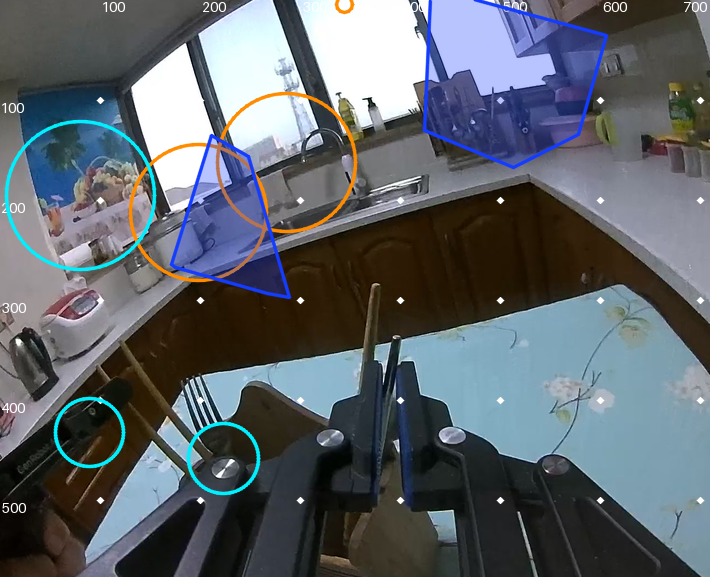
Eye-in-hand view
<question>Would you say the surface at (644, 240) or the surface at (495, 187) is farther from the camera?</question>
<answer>surface at (495, 187)</answer>
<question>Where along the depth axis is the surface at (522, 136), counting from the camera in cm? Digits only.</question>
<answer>121</answer>
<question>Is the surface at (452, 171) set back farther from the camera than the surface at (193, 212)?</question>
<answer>nope</answer>
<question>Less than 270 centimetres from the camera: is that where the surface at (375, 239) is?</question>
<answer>yep</answer>
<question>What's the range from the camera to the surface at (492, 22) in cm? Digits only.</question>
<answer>124</answer>
